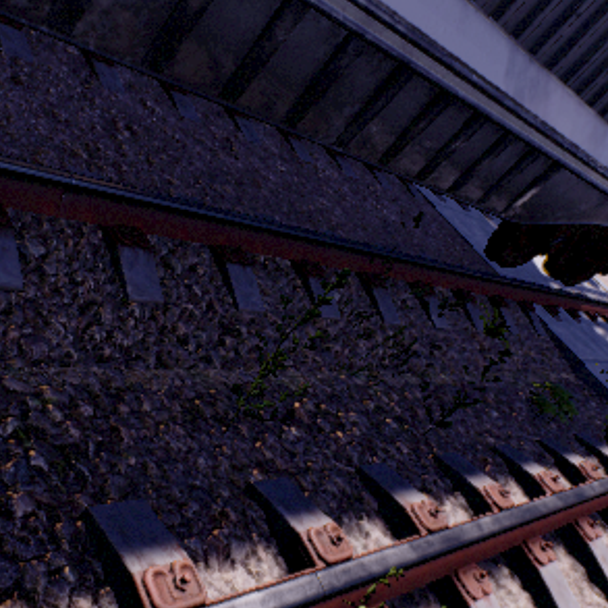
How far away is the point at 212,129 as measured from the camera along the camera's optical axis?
534cm

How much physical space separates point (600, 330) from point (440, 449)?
603 cm

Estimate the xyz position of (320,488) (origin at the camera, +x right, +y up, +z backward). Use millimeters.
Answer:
(50, -796, -2914)

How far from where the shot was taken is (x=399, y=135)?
13.4 feet

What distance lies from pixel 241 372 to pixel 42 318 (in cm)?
111

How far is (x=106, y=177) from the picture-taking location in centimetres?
355

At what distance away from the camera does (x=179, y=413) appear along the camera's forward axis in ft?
8.94

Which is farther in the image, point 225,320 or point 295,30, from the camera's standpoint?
point 225,320

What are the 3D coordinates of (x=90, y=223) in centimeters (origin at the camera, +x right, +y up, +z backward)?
(-103, 39, -304)

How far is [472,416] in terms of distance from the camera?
4.74 m

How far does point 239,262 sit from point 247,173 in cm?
155

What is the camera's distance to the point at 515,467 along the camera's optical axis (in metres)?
4.30

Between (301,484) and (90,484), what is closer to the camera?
(90,484)

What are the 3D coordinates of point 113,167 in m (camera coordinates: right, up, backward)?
(-1.11, 0.79, -3.70)

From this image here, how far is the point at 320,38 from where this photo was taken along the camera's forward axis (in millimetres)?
3141

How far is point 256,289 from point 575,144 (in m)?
2.75

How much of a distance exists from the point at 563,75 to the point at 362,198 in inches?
90.9

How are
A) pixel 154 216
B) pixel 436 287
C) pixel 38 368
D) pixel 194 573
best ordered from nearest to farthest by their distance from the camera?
pixel 194 573, pixel 38 368, pixel 154 216, pixel 436 287

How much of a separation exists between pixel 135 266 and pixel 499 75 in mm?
2363

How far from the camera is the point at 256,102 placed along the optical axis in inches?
127

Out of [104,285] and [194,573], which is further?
[104,285]

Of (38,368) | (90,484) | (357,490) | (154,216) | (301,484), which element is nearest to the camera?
(90,484)

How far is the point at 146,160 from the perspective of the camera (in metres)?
4.07
